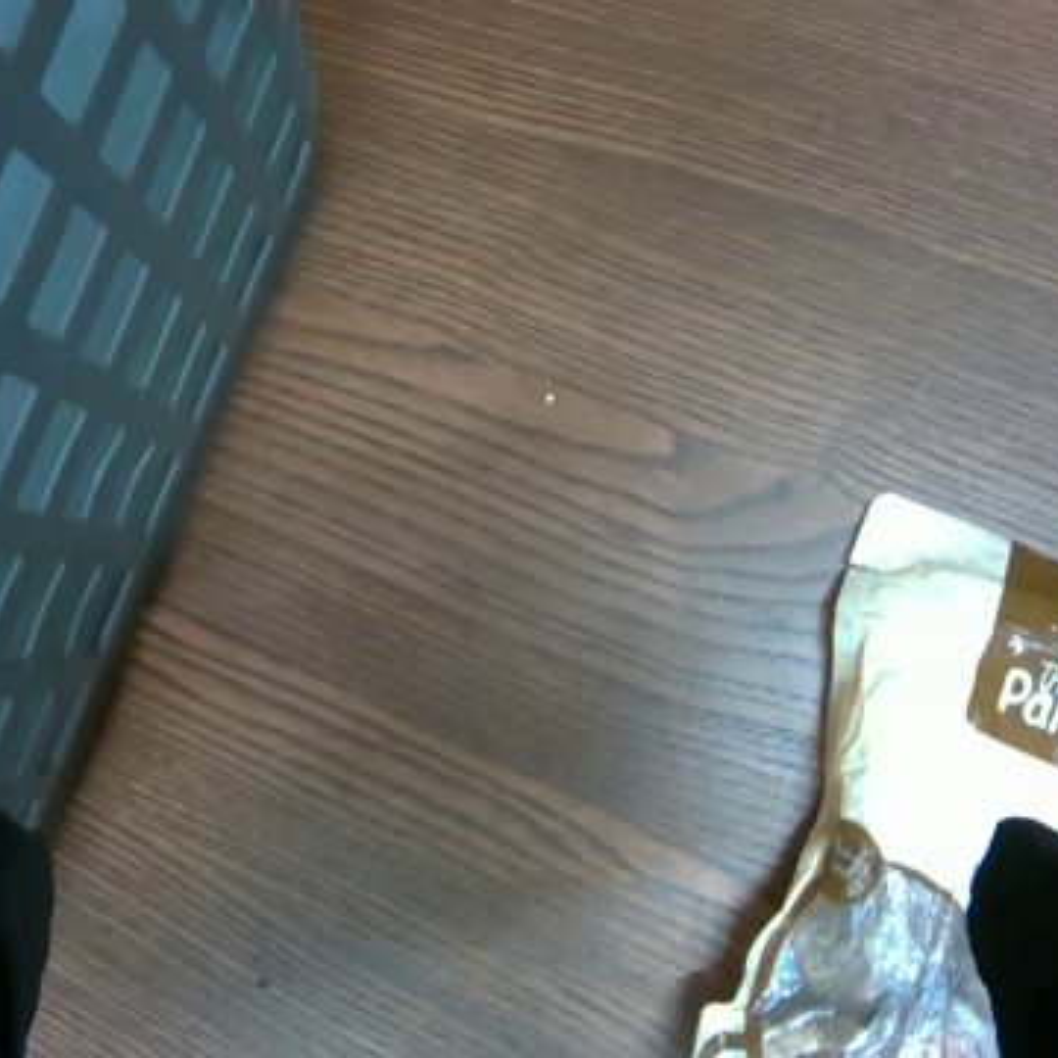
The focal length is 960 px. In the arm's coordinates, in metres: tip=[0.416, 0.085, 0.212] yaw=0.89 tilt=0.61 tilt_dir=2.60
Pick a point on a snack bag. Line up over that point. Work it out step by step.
Snack bag: pixel (1053, 695)
Where the gripper would land: (548, 732)
Error right in the picture ≈ 0.147 m
Error up in the picture ≈ 0.014 m
Picture right, in the arm's axes = (cos(yaw), sin(yaw)) = (cos(0.89), sin(0.89)) = (0.629, 0.777)
Picture up, in the arm's axes = (-sin(yaw), cos(yaw)) = (-0.777, 0.629)
Move = error right × picture right + error up × picture up = 0.147 × (0.629, 0.777) + 0.014 × (-0.777, 0.629) = (0.082, 0.123) m
New position = tip + move = (0.416, 0.085) + (0.082, 0.123) = (0.498, 0.208) m
Length of the move = √(0.082² + 0.123²) = 0.148 m
Lined up before the move (within 0.02 m)? 0.148 ≥ 0.02, so no
